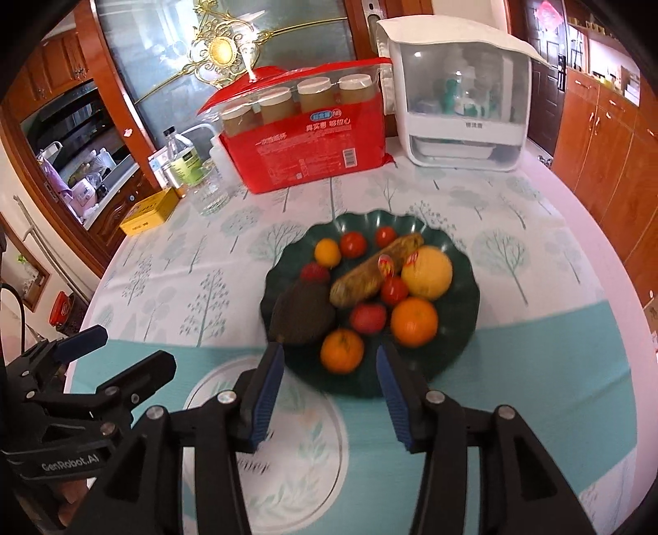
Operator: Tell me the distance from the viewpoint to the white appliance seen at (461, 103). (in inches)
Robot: 11.8in
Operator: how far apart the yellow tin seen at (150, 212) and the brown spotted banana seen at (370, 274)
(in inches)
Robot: 22.4in
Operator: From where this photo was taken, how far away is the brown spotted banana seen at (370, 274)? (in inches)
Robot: 9.6in
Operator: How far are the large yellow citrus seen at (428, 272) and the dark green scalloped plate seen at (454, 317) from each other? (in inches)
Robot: 2.1in
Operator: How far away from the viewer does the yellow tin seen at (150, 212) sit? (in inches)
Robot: 19.3in
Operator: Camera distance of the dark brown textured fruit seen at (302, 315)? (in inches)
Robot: 8.9in
